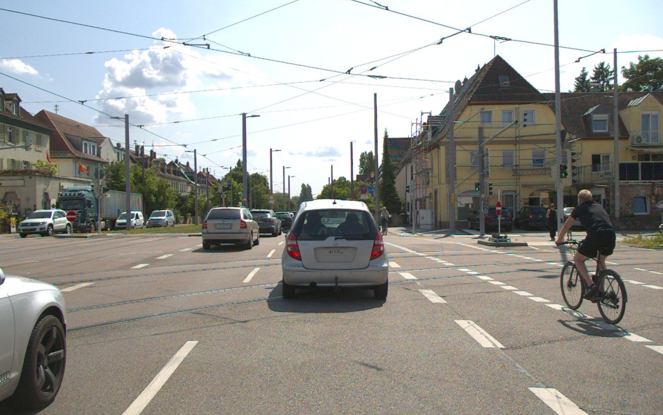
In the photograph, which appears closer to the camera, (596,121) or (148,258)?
(148,258)

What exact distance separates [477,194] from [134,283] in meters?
35.2

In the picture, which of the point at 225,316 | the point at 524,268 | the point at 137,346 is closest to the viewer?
the point at 137,346

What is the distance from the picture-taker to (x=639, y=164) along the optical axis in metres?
39.6

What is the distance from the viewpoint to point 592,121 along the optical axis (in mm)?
44919

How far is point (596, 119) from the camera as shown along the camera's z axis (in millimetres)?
44988

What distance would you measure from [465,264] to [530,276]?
2.73 metres

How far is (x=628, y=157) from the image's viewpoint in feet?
147

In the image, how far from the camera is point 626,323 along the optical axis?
26.2ft

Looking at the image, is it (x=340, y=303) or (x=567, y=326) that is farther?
(x=340, y=303)

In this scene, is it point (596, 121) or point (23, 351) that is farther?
point (596, 121)

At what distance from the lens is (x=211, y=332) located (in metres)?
7.16

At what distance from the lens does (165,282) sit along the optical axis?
39.6ft

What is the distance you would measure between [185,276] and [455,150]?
34.3m

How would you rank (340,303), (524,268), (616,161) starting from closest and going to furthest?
1. (340,303)
2. (524,268)
3. (616,161)

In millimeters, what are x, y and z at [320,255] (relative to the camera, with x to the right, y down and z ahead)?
(-177, 689, 9064)

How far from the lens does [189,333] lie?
23.6 ft

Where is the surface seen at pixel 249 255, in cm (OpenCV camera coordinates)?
(-257, 143, 1872)

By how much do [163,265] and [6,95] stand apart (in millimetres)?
52221

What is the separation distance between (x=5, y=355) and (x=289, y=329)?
3995 millimetres

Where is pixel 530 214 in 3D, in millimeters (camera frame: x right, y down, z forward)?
(13018, 460, 39201)

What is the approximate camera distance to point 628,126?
44.6 metres

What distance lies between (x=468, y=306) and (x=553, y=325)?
5.58ft
